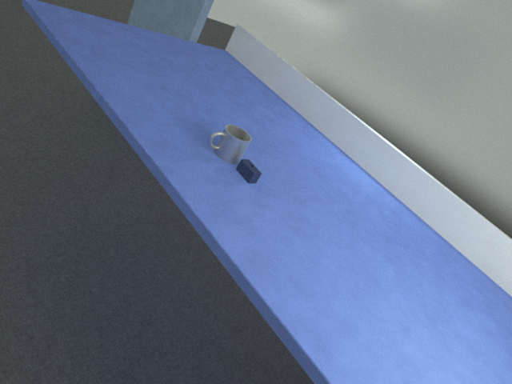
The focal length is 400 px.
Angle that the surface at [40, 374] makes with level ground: 0 deg
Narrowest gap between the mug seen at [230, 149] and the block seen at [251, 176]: 2.2 centimeters
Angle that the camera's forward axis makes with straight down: 62 deg
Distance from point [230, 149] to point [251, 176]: 9.6 centimeters
